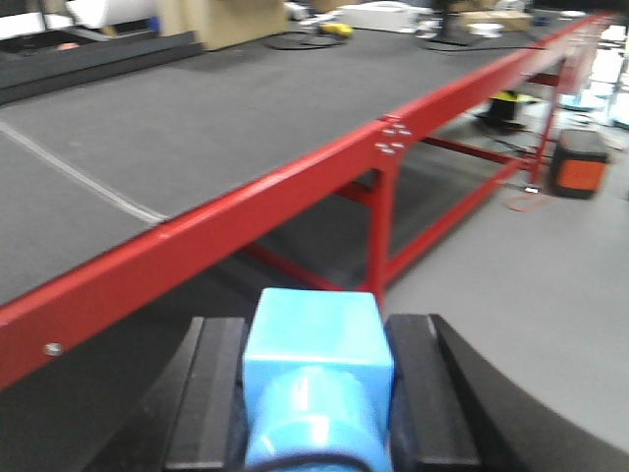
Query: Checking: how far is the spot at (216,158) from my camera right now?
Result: 0.91 meters
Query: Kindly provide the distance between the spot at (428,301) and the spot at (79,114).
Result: 1.64 meters
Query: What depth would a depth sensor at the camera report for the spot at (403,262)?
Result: 2.23 meters
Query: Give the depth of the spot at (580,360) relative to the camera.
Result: 1.85 meters
